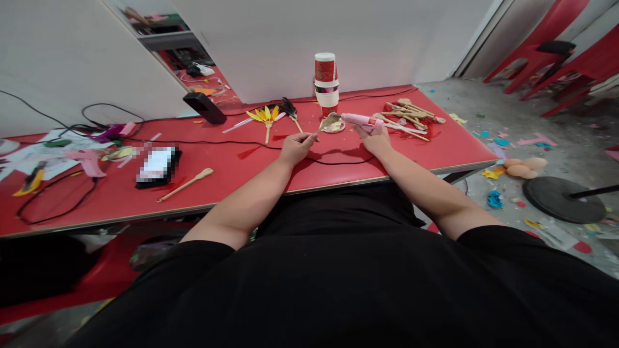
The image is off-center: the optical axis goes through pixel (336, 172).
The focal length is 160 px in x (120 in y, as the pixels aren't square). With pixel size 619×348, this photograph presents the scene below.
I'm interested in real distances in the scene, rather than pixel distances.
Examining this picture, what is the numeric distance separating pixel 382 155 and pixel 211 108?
0.634m

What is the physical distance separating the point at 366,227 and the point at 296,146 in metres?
0.302

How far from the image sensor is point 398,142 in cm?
50.9

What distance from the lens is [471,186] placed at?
1.181 meters

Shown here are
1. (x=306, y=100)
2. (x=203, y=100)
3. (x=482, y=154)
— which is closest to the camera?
(x=482, y=154)

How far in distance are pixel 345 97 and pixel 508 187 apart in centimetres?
144.7

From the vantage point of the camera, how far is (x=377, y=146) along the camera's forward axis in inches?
15.89

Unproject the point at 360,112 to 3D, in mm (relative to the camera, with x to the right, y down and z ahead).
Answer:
(90, -307, 602)

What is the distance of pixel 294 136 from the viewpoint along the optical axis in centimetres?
41.7

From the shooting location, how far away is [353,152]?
1.604 ft

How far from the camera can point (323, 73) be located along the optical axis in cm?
43.6

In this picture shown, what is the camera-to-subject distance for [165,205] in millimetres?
420

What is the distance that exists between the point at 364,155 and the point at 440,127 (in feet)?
1.005

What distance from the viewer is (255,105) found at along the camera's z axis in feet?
2.262

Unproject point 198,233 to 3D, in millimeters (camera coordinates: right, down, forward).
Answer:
(-242, 141, 275)

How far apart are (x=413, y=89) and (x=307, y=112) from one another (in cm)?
49.0

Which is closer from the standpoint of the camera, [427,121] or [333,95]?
[333,95]

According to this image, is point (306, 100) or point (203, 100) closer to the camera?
point (203, 100)

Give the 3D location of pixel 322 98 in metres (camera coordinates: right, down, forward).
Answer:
(-0.046, -0.319, 0.509)

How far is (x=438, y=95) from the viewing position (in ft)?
6.180

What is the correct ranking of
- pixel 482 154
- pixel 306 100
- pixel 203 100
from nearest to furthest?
pixel 482 154, pixel 203 100, pixel 306 100

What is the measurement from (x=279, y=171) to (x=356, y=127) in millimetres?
250
